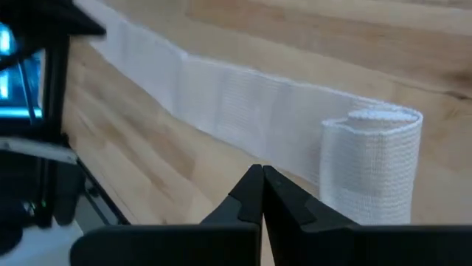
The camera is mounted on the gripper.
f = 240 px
[request] Along the gripper's pointing direction, would the strip located at (220, 96) lie beyond a 29 cm advance? Answer in JSON.
[reply] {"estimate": false}
[request] How far is the roll located at (372, 170) from where the picture was taken? In cm, please. Answer in JSON.
[reply] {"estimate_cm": 16.2}
[request] For alignment with the strip located at (220, 96), how should the TCP move across and up or down in its own frame? In cm, please. Answer in JSON. Positive means right and down.
[reply] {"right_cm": -3.1, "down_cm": -0.4}
[request] In which direction and by how much should the end effector translate sideways to align with the roll located at (372, 170)? In cm, please. Answer in JSON. Count right as positive.
[reply] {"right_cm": 8.0}
